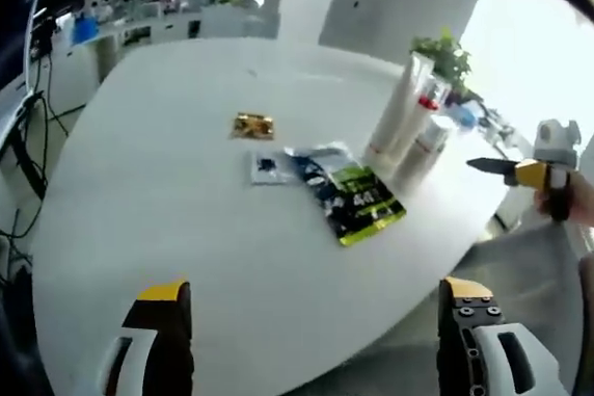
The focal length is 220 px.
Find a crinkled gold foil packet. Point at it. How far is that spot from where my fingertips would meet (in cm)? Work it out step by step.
Where the fingertips would meet: at (302, 273), depth: about 12.4 cm
Crinkled gold foil packet: at (252, 126), depth: about 33.0 cm
Forward = object depth - fingertip depth = 33.0 - 12.4 = 20.6 cm
Right of the fingertips: about -8.3 cm
Down from the fingertips: about -14.9 cm
Distance = sqrt(forward^2 + right^2 + down^2) = sqrt(20.6^2 + (-8.3)^2 + (-14.9)^2) = 26.7 cm
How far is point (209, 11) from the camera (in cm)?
81.4
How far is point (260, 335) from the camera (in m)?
0.146
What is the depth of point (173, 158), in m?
0.248
